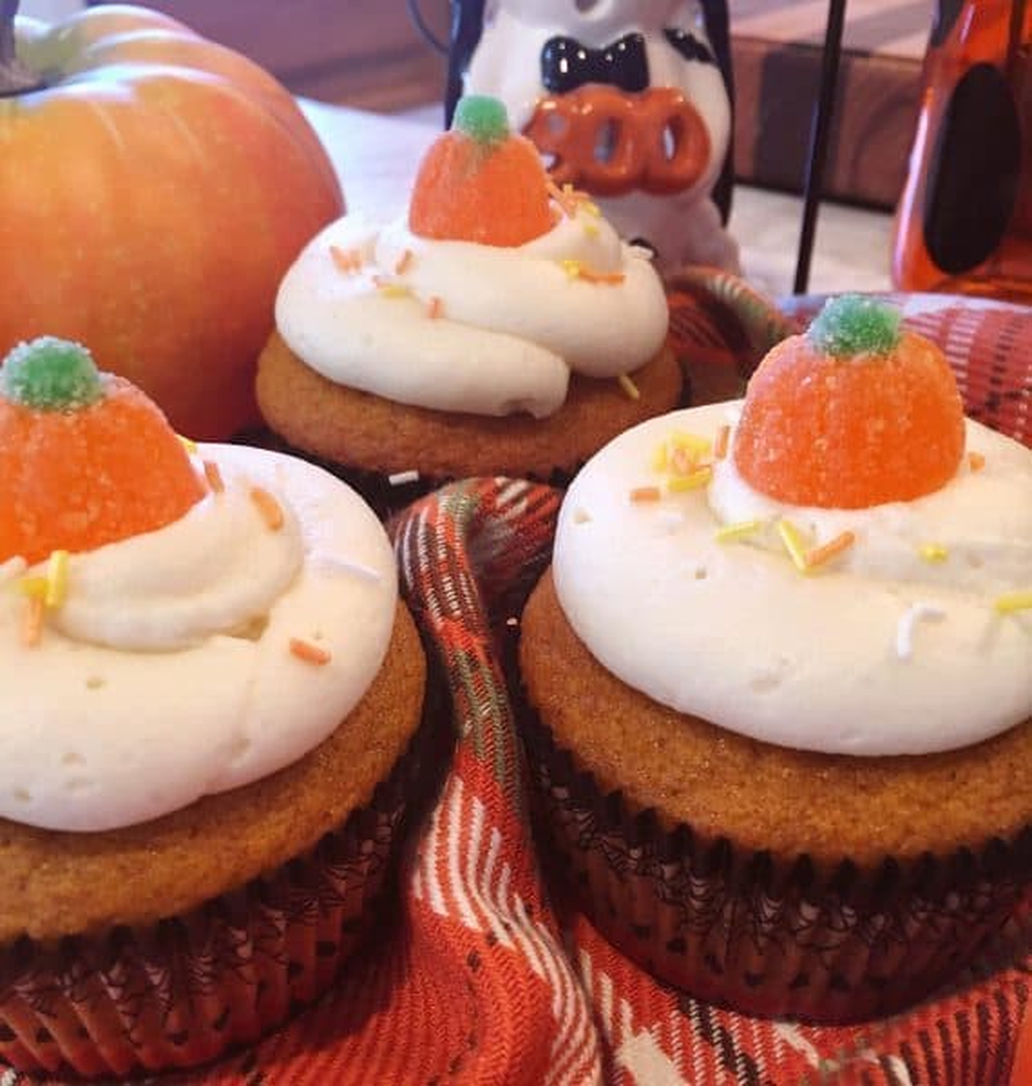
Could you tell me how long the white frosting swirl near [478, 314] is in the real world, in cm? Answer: Approx. 6.2 centimetres.
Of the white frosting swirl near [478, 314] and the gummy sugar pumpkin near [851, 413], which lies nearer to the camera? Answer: The gummy sugar pumpkin.
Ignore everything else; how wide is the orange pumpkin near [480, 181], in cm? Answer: Approx. 2.4 centimetres.
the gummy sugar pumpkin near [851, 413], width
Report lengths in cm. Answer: Approx. 2.9 centimetres.
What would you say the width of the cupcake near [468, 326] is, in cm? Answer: Approx. 6.6 centimetres.
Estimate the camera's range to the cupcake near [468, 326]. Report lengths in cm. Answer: Approx. 30.9 centimetres.
